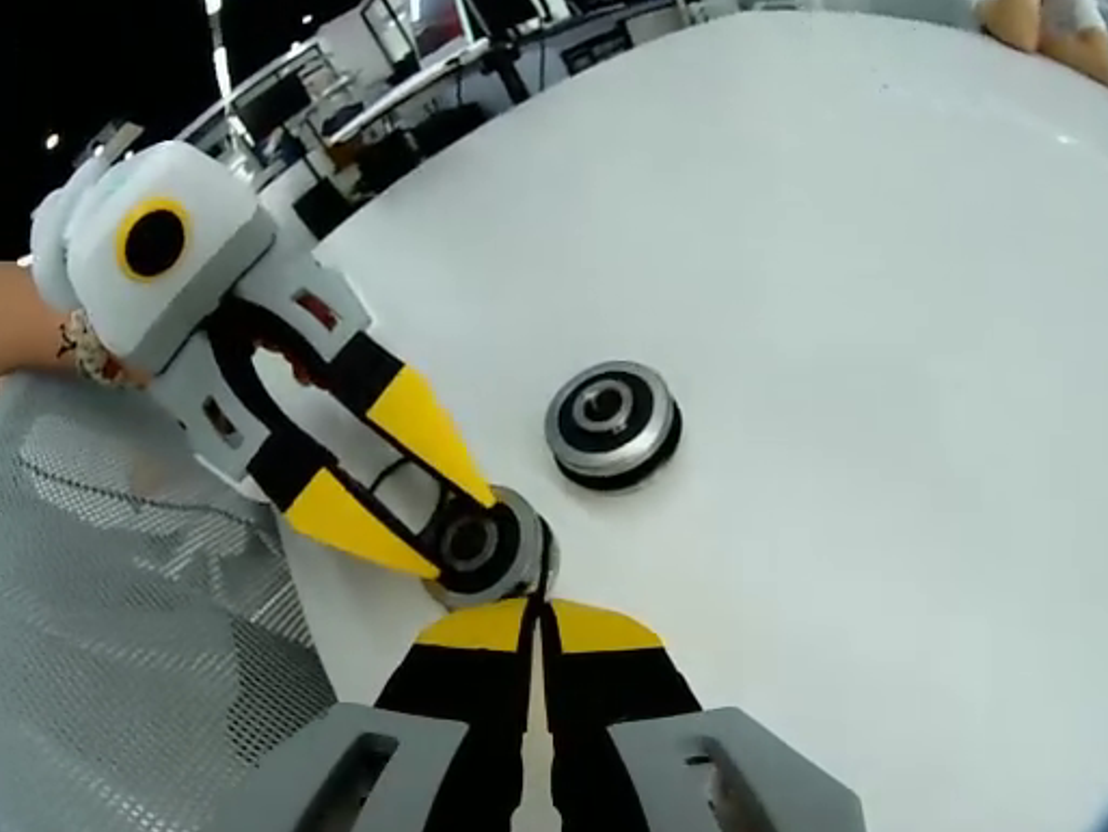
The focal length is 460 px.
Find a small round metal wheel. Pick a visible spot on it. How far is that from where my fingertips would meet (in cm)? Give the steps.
Where the fingertips would meet: at (553, 584), depth ~ 12.5 cm
Small round metal wheel: at (614, 424), depth ~ 13.6 cm
Forward = object depth - fingertip depth = 13.6 - 12.5 = 1.1 cm
Right of the fingertips ~ 1.9 cm
Down from the fingertips ~ -4.7 cm
Straight-line distance = sqrt(forward**2 + right**2 + down**2) = sqrt(1.1**2 + 1.9**2 + (-4.7)**2) = 5.2 cm
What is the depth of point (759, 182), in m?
0.228
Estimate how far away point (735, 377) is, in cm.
15.3
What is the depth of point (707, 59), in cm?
47.1
